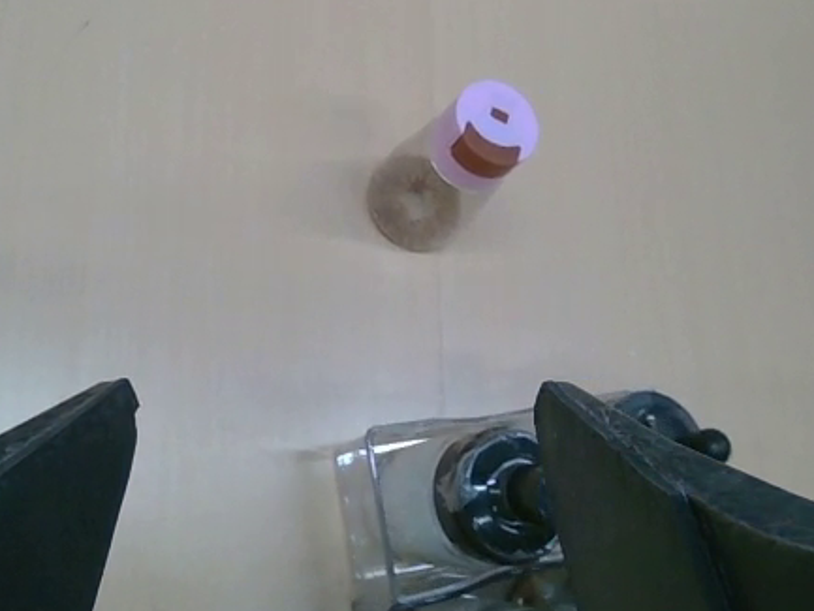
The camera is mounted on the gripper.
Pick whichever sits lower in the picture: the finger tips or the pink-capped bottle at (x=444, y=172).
the finger tips

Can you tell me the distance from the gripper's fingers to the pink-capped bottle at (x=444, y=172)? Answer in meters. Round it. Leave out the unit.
0.25

